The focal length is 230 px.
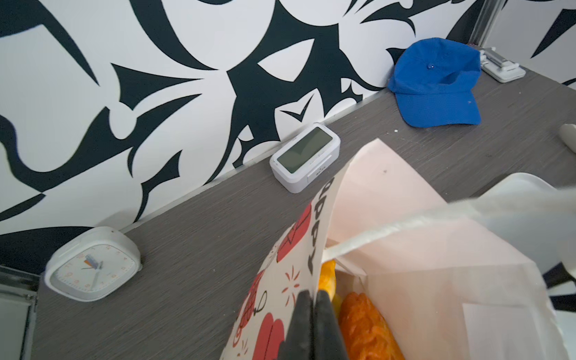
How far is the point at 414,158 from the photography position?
0.438 m

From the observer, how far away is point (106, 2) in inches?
11.41

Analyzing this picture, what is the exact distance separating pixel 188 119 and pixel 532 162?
63.2 cm

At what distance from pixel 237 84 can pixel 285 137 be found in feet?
0.549

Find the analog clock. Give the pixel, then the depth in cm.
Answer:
(91,264), 36.8 cm

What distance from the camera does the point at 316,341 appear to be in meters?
0.072

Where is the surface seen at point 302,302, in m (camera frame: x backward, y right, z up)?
(-0.085, 0.006, -0.041)

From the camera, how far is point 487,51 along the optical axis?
1.748 feet

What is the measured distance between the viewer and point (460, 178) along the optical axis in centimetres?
39.5

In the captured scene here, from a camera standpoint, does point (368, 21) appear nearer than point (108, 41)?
No

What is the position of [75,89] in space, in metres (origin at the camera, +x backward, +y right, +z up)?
(-0.334, -0.278, 0.112)

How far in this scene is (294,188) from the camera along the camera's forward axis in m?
0.431

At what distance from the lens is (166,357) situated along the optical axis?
34.6 cm

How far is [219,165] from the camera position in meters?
0.519

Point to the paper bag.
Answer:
(287, 249)

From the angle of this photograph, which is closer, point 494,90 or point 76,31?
point 76,31

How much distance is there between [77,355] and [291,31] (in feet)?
1.872

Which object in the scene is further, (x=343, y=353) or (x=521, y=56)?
(x=521, y=56)

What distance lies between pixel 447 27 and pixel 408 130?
328 millimetres
